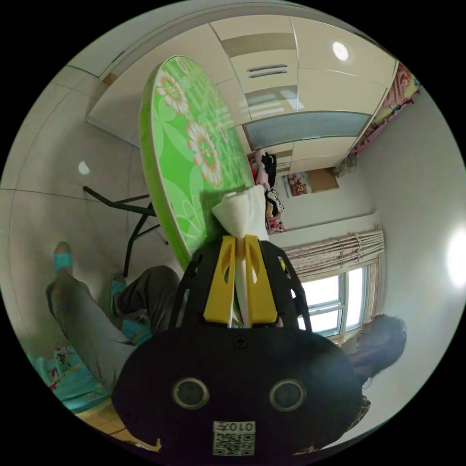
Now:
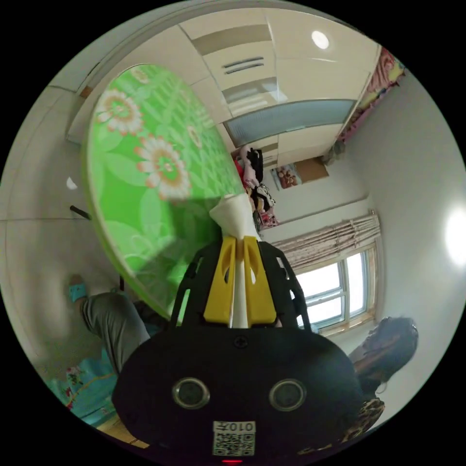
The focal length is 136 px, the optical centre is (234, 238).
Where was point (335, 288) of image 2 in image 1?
[334, 300]
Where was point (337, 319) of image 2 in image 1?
[332, 332]
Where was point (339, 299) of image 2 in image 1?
[336, 312]
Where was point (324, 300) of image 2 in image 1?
[322, 311]
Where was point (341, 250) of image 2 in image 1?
[344, 262]
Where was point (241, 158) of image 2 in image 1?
[255, 161]
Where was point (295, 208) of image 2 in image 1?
[303, 216]
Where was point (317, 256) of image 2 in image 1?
[319, 266]
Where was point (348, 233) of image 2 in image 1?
[353, 246]
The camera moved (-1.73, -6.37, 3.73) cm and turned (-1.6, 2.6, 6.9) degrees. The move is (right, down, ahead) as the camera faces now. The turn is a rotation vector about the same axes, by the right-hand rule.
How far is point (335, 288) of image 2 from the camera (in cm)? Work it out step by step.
Match in image 1: (334, 300)
Lens distortion: too large to triangulate
Depth ~ 247.2 cm
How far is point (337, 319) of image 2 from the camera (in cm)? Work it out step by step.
Match in image 1: (332, 332)
Lens distortion: too large to triangulate
Depth ~ 246.4 cm
